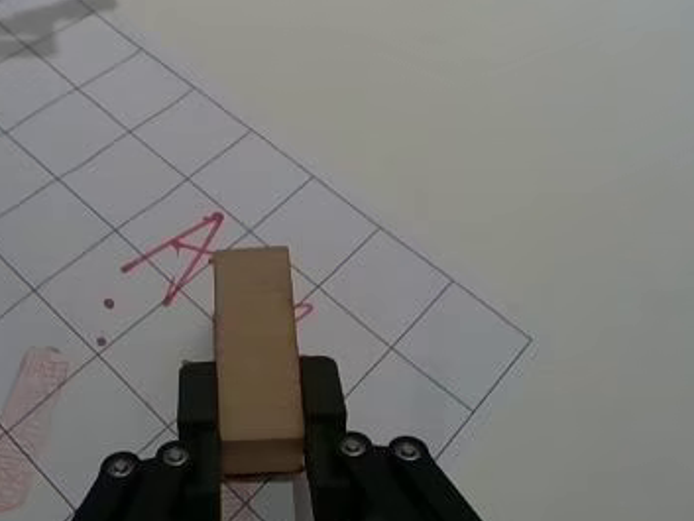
Operator: How far off is the spot at [624, 172] from the spot at [380, 364] in centimeters? Round it. Number only.
Robot: 10
Operator: I want to know how far the spot at [321, 252] is from the spot at [221, 231]. Measure in centimeters. Round it. Number only.
Robot: 3
Operator: Find the distance between the spot at [624, 172] and the camera. Measure in centimeters. Round it. Number only.
Robot: 25
Operator: closer one? the spot at [264, 390] / the spot at [52, 34]
Robot: spot at [264, 390]
Operator: Distance from the spot at [52, 34] to the spot at [409, 382] in centimeters? Round it. Number only.
Robot: 16
